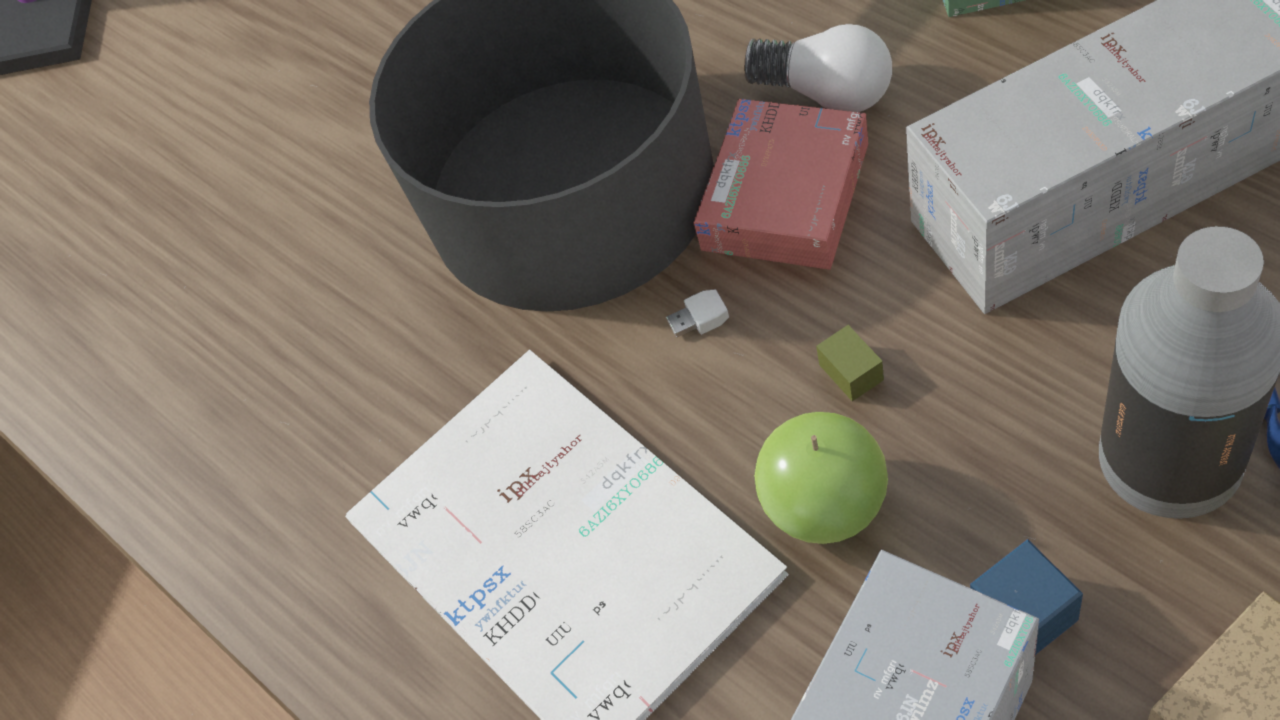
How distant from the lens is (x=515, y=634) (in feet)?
2.212

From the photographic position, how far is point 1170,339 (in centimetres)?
56.2

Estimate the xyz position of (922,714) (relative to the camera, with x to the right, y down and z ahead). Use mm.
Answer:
(108, 135, 554)

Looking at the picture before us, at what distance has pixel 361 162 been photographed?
0.864 metres

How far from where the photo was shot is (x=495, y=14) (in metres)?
0.811

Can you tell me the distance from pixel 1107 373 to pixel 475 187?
361 millimetres

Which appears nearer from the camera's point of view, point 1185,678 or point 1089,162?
point 1185,678

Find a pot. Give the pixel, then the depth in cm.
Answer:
[544,134], 84.3 cm

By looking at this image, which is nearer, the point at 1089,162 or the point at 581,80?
the point at 1089,162

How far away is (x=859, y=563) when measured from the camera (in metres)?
0.671

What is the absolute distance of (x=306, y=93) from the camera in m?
0.904

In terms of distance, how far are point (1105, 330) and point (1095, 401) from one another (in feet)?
0.133

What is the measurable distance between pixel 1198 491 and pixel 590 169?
1.214 ft

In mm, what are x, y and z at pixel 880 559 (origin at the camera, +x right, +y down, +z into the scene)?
(98, 81, 590)

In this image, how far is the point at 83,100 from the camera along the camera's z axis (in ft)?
3.082

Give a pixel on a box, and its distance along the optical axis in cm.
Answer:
[782,183], 76.2 cm

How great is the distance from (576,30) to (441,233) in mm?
158

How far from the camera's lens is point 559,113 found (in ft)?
2.786

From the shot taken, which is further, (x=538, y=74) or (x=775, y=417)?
(x=538, y=74)
